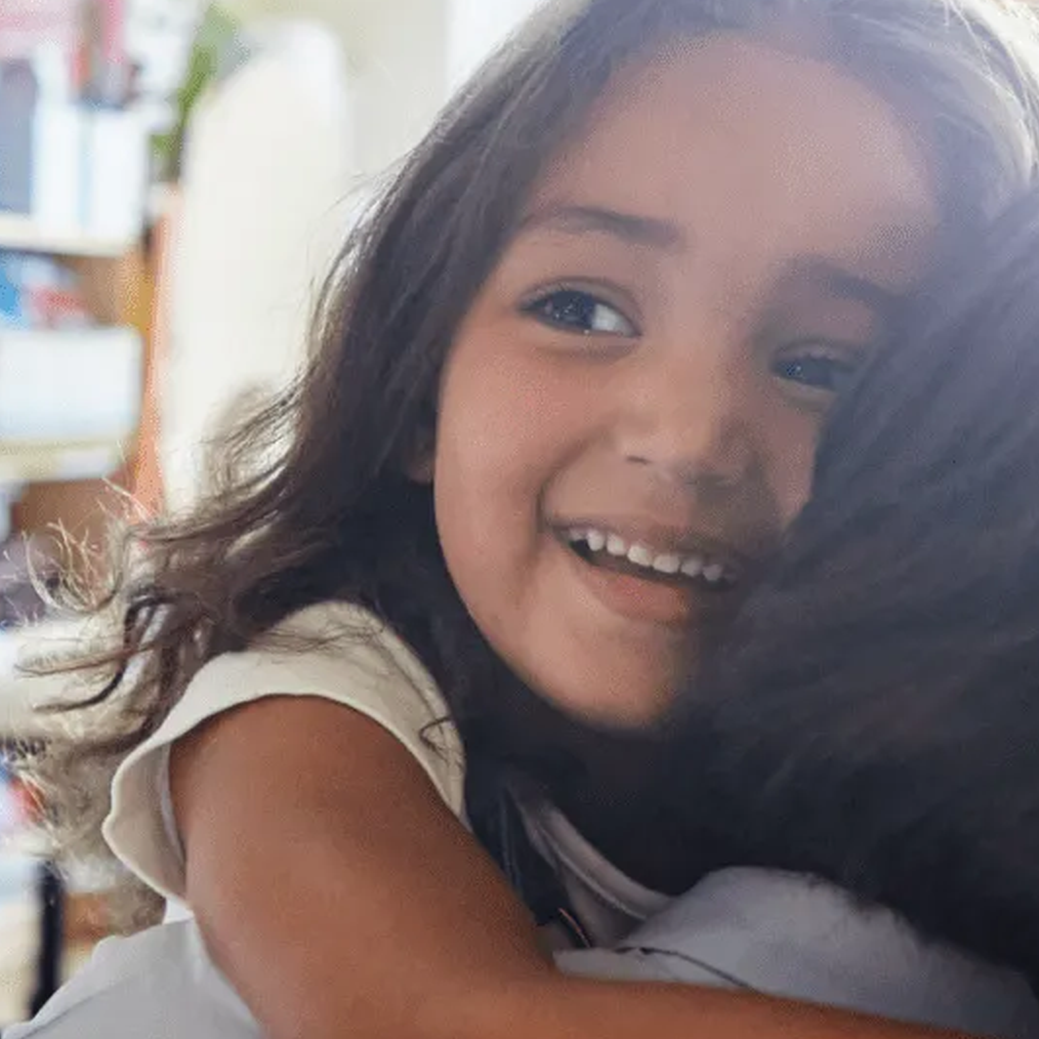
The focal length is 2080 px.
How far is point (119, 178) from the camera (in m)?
3.64
